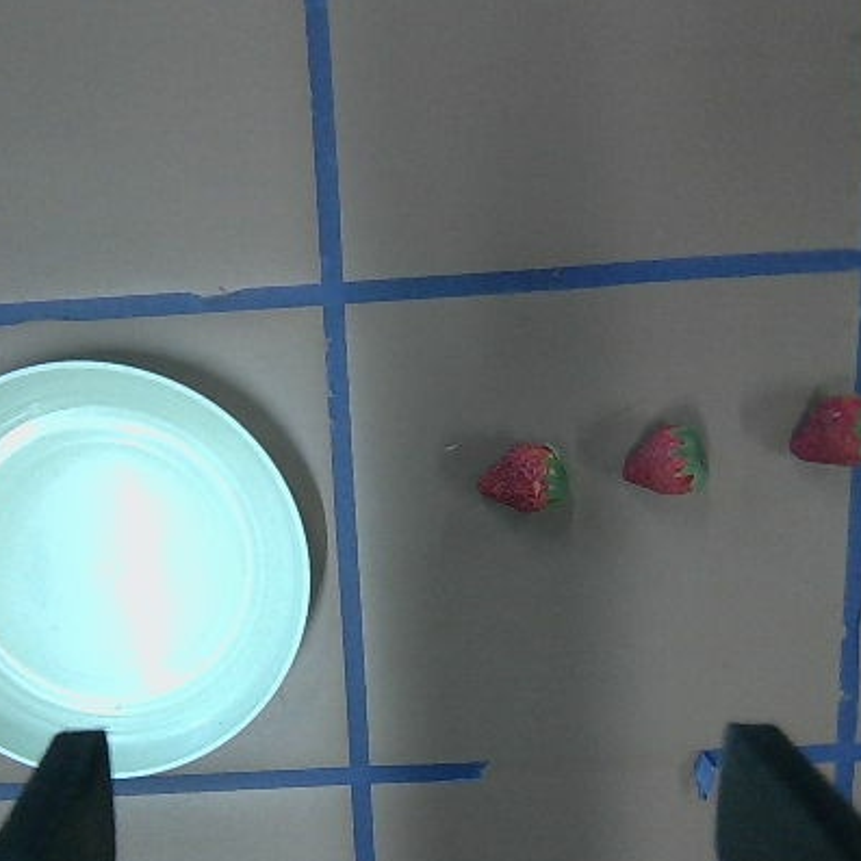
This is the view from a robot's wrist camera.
**Question:** The strawberry at (528, 480): still ahead of the fingertips after they advance 390 mm in the direction they face? Write 1 for yes and 0 for no.
**Answer:** 0

**Question:** Distance of the plate at (94, 554) from the gripper fingertips? Roughly is fine.
**Answer:** about 342 mm

**Question:** In which lateral direction, left or right, does the strawberry at (528, 480) sit relative to the gripper?
**Answer:** right

